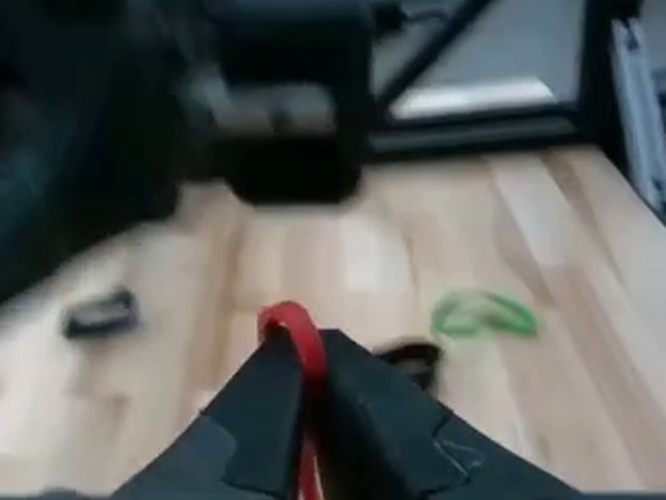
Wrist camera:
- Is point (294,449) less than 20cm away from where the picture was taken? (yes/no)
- yes
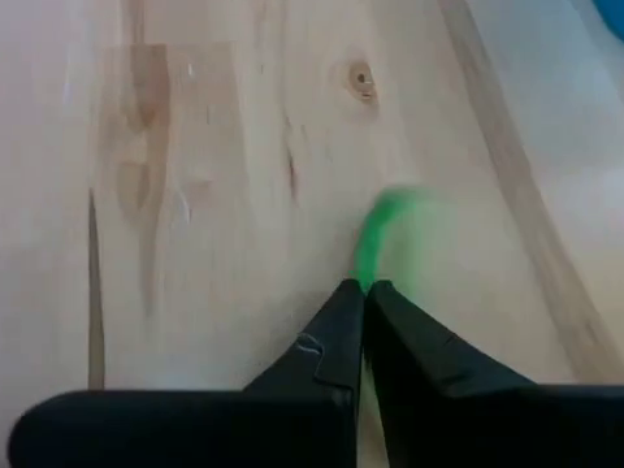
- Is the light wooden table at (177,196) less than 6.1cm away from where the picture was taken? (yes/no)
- no
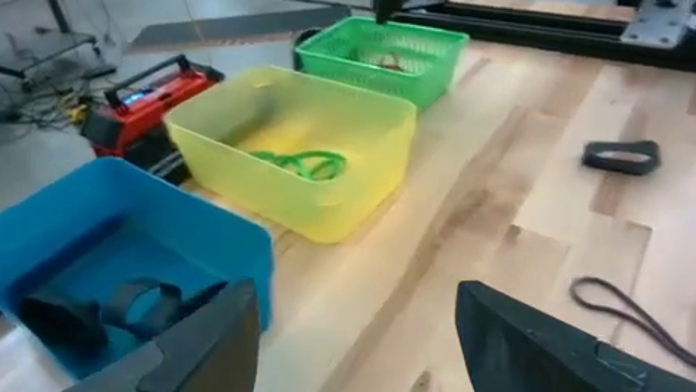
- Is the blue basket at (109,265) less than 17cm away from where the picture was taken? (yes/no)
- no
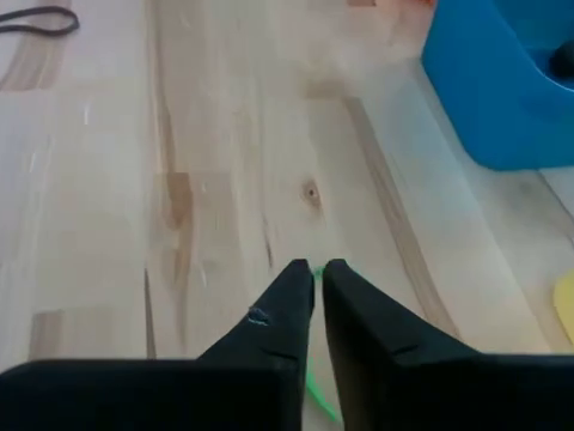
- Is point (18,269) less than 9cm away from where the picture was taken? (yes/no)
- no
